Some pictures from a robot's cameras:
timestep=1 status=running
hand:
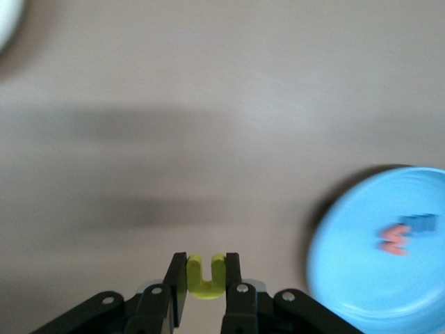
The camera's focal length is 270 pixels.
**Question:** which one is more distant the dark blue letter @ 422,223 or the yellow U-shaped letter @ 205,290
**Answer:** The dark blue letter.

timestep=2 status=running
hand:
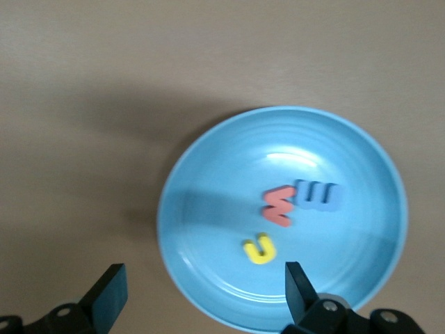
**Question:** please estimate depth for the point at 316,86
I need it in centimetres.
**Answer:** 21.7 centimetres.

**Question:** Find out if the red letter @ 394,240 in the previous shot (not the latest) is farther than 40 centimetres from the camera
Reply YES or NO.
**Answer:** NO.

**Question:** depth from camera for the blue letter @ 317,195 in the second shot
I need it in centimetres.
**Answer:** 22.9 centimetres.

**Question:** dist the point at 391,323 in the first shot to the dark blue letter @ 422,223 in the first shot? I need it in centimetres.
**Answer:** 12.1 centimetres.

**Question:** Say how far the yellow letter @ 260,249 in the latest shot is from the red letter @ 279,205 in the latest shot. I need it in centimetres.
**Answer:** 4.5 centimetres.

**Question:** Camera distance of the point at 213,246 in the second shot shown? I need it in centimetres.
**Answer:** 23.9 centimetres.

